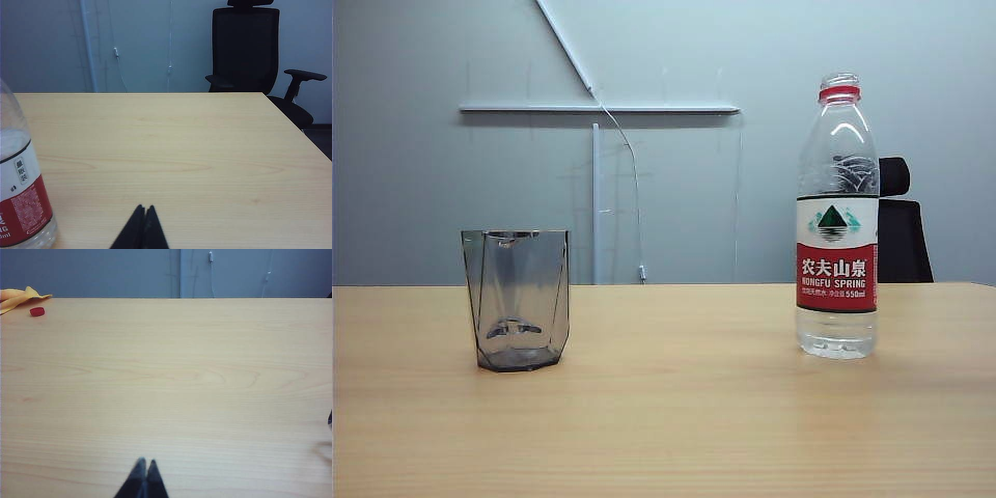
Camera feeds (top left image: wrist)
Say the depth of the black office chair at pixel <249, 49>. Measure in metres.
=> 1.468 m.
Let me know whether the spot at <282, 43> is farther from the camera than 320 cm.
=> No.
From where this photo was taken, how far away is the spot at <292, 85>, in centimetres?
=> 148.9 cm.
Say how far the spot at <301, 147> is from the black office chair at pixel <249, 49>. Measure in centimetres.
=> 117.5 cm.
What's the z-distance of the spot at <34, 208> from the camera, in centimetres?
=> 22.3 cm.
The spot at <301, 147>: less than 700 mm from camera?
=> Yes.
